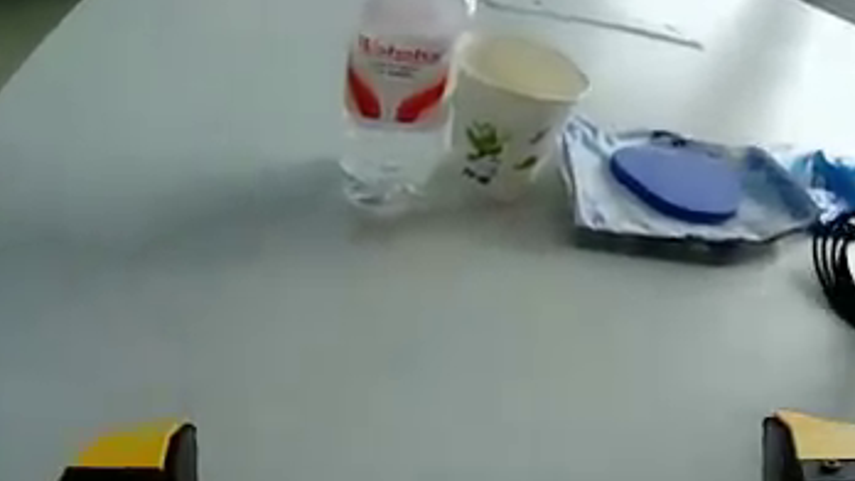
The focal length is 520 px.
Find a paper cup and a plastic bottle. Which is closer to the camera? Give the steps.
Paper cup: at (514, 143), depth: about 26.9 cm
Plastic bottle: at (416, 18), depth: about 20.5 cm
Compare the depths: 20.5 < 26.9
Answer: plastic bottle
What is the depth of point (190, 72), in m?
0.346
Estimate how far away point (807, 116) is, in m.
0.537
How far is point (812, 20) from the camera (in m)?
1.018
